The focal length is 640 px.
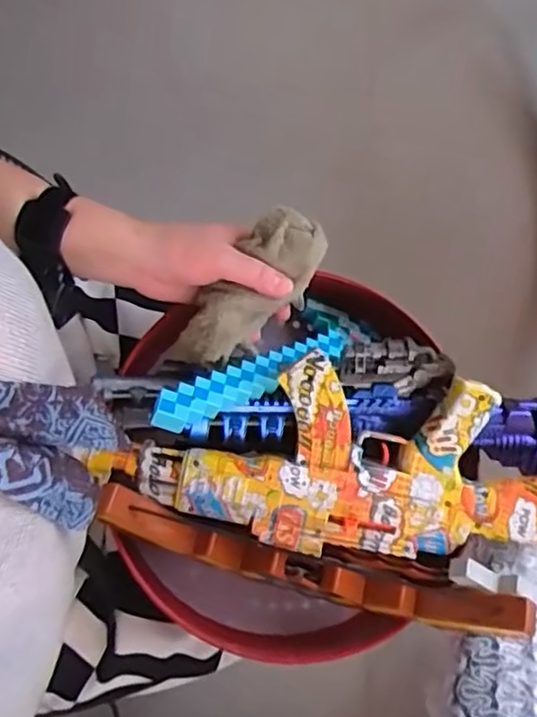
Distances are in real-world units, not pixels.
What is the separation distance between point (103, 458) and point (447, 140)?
142.6 cm

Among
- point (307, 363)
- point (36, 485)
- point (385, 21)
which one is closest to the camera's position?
point (36, 485)

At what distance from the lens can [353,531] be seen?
0.492 metres

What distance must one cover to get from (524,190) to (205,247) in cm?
115.7

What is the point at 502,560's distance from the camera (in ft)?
1.698

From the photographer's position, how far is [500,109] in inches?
57.01

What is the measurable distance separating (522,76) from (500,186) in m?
0.242

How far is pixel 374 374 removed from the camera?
504 millimetres

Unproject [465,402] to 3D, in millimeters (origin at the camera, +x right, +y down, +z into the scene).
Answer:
(148, 33, 479)

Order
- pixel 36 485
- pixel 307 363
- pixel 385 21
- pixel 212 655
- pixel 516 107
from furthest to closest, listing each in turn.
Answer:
pixel 385 21
pixel 516 107
pixel 212 655
pixel 307 363
pixel 36 485

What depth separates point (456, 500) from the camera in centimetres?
48.7

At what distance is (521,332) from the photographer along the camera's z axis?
136.8 centimetres

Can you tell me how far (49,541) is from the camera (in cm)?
32.8

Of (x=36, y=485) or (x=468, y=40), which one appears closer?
(x=36, y=485)

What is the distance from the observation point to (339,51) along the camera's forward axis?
2301mm

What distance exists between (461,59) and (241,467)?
4.697ft

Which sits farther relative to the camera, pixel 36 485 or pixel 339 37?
pixel 339 37

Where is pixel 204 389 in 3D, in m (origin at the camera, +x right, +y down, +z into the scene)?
(-0.047, 0.022, 0.472)

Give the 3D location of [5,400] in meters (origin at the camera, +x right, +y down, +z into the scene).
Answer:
(-0.130, 0.021, 0.319)

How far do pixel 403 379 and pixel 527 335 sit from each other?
3.181 ft

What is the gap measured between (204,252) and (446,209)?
1.260 meters

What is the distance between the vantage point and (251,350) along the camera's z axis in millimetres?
522
